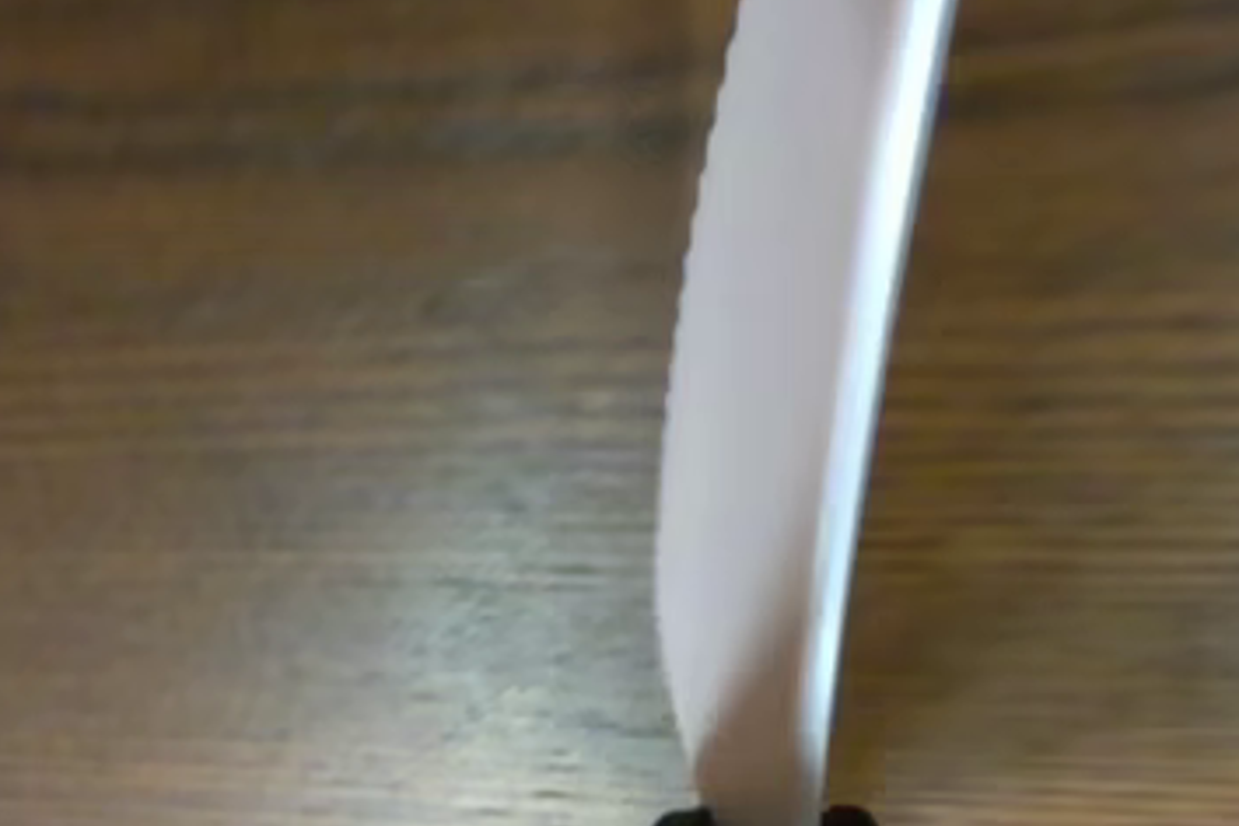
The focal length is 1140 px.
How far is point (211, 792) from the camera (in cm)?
12.1
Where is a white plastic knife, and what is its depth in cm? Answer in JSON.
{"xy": [810, 187], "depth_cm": 7.6}
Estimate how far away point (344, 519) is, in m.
0.10
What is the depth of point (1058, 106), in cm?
7.1
